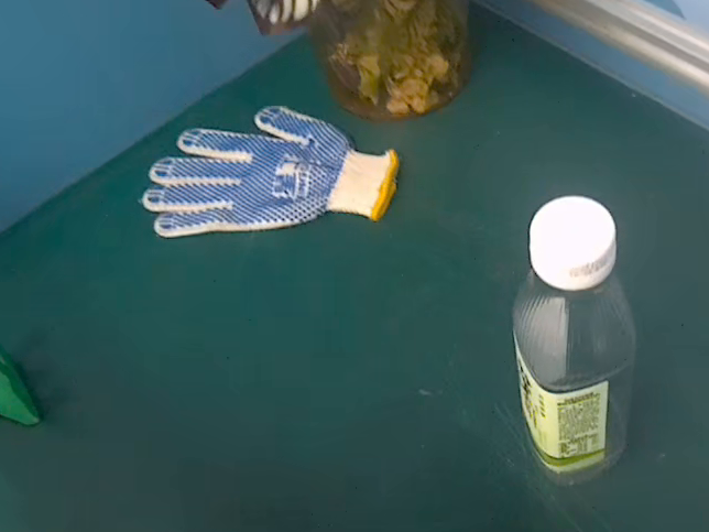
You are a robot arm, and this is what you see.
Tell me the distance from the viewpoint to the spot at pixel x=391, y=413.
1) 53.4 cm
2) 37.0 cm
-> 1) 53.4 cm
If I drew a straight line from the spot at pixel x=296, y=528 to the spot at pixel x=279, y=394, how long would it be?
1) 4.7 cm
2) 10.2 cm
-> 2) 10.2 cm
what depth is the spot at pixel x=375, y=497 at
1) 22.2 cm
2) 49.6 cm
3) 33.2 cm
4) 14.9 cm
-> 2) 49.6 cm
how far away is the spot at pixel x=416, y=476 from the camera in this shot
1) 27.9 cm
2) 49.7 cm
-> 2) 49.7 cm
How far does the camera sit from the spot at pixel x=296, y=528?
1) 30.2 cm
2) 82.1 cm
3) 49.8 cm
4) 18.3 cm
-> 3) 49.8 cm
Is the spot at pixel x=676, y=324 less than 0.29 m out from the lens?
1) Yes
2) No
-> 2) No
